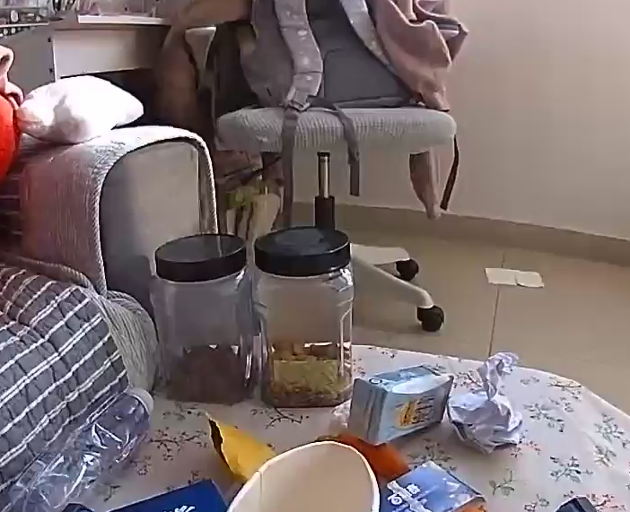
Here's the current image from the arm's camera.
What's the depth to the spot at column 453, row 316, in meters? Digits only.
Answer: 1.355
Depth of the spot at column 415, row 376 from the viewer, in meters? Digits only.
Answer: 0.476
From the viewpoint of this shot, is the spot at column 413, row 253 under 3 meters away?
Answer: Yes
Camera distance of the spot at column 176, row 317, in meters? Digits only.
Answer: 0.538
